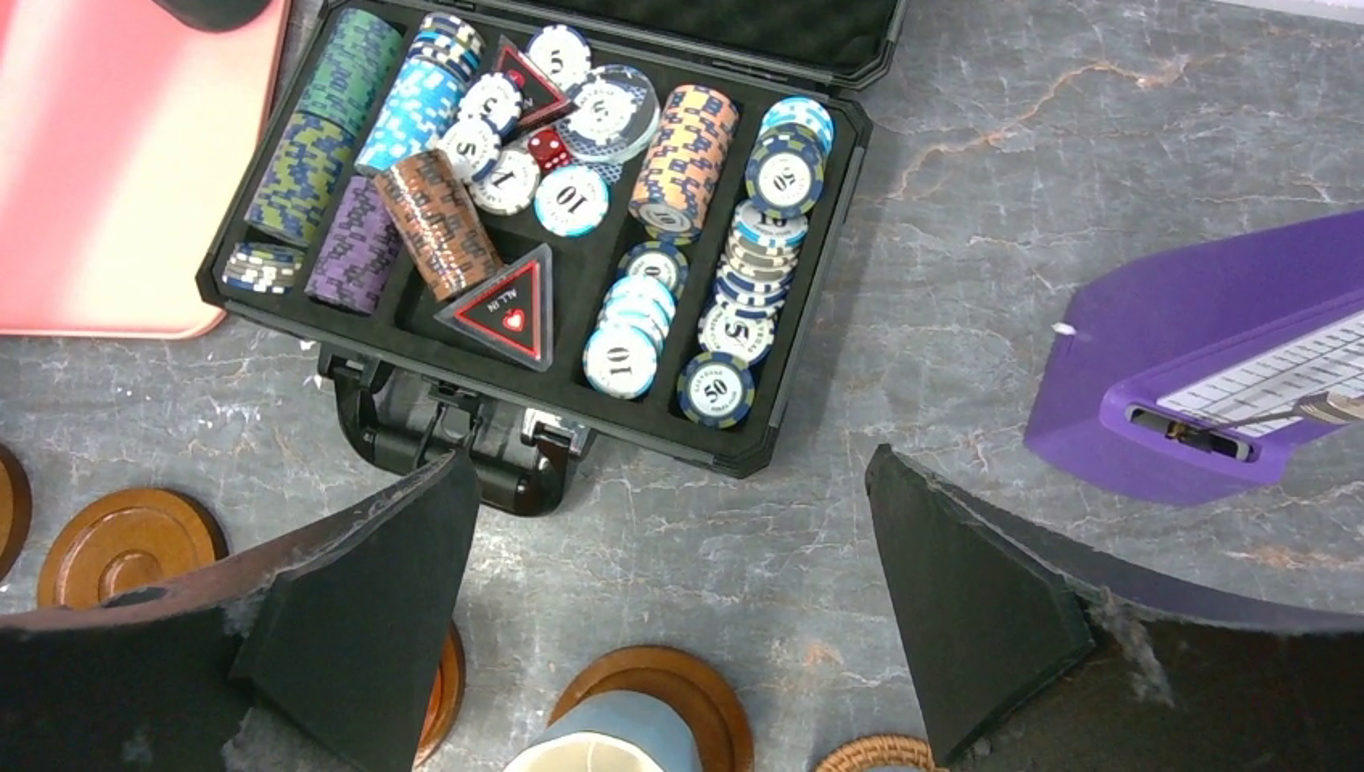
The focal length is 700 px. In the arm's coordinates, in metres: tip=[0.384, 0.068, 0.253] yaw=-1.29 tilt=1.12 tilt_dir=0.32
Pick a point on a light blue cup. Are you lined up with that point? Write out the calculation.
Light blue cup: pixel (623, 730)
Going straight down, the gripper lands at: (711, 520)
Gap right in the image ~ -0.031 m
Gap up in the image ~ -0.085 m
Image right, in the arm's axes = (cos(yaw), sin(yaw)) = (cos(-1.29), sin(-1.29)) = (0.277, -0.961)
Image up, in the arm's axes = (-sin(yaw), cos(yaw)) = (0.961, 0.277)
Move = gap right * image right + gap up * image up = -0.031 * (0.277, -0.961) + (-0.085) * (0.961, 0.277) = (-0.090, 0.006) m
Target = tip + move = (0.384, 0.068) + (-0.090, 0.006) = (0.294, 0.074) m
Length of the move = sqrt((-0.090)**2 + 0.006**2) = 0.090 m
Lined up (within 0.02 m)? 0.090 >= 0.02, so no
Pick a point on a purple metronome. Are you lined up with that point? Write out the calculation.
Purple metronome: pixel (1205, 365)
Going straight down, the gripper lands at: (711, 520)
Gap right in the image ~ 0.198 m
Gap up in the image ~ 0.053 m
Image right, in the arm's axes = (cos(yaw), sin(yaw)) = (cos(-1.29), sin(-1.29)) = (0.277, -0.961)
Image up, in the arm's axes = (-sin(yaw), cos(yaw)) = (0.961, 0.277)
Move = gap right * image right + gap up * image up = 0.198 * (0.277, -0.961) + 0.053 * (0.961, 0.277) = (0.106, -0.176) m
Target = tip + move = (0.384, 0.068) + (0.106, -0.176) = (0.490, -0.108) m
Length of the move = sqrt(0.106**2 + (-0.176)**2) = 0.205 m
Lined up (within 0.02 m)? 0.205 >= 0.02, so no
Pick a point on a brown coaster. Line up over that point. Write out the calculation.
Brown coaster: pixel (143, 534)
Going straight down, the gripper lands at: (711, 520)
Gap right in the image ~ -0.331 m
Gap up in the image ~ -0.008 m
Image right, in the arm's axes = (cos(yaw), sin(yaw)) = (cos(-1.29), sin(-1.29)) = (0.277, -0.961)
Image up, in the arm's axes = (-sin(yaw), cos(yaw)) = (0.961, 0.277)
Move = gap right * image right + gap up * image up = -0.331 * (0.277, -0.961) + (-0.008) * (0.961, 0.277) = (-0.099, 0.316) m
Target = tip + move = (0.384, 0.068) + (-0.099, 0.316) = (0.285, 0.384) m
Length of the move = sqrt((-0.099)**2 + 0.316**2) = 0.331 m
Lined up before the move (within 0.02 m)? 0.331 >= 0.02, so no
